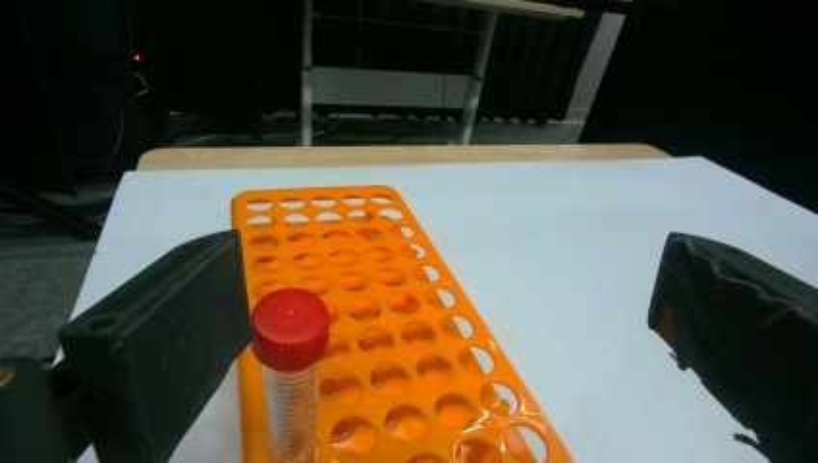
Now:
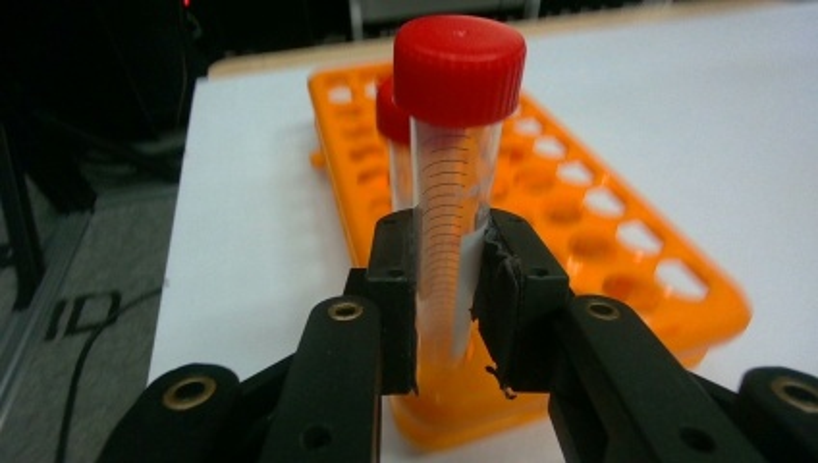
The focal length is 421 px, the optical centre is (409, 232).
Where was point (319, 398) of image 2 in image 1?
on the gripper
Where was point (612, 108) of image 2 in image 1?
[510, 243]
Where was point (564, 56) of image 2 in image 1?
[477, 186]
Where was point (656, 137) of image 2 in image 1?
[543, 275]
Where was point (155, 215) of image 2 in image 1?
[56, 273]
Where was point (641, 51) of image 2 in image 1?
[542, 187]
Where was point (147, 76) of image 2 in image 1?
[78, 128]
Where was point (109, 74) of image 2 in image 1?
[33, 121]
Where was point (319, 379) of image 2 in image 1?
on the gripper
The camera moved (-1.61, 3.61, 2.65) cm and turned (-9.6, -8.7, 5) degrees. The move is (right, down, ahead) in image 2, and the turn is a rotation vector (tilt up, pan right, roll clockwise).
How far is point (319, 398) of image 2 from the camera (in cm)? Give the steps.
Same point in image 1: it moves with the camera, so can't triangulate
Estimated depth: about 5.4 cm
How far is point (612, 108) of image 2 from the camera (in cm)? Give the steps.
Same point in image 1: (510, 243)
Lens distortion: small
With the camera's turn undone = (510, 243) rotated by (9.6, 8.7, -5) degrees = (580, 158)
Disparity in y = 158 - 108 = 50 px
Pixels from centre = 158 - 232 = -74 px
Depth = (focal length * move down - pixels from centre * move ahead) / disparity = (421 * 3.61 - (-74) * 2.65) / 50 = (1519.81 - (-196.1)) / 50 = 1715.91 / 50 = 34.3 cm
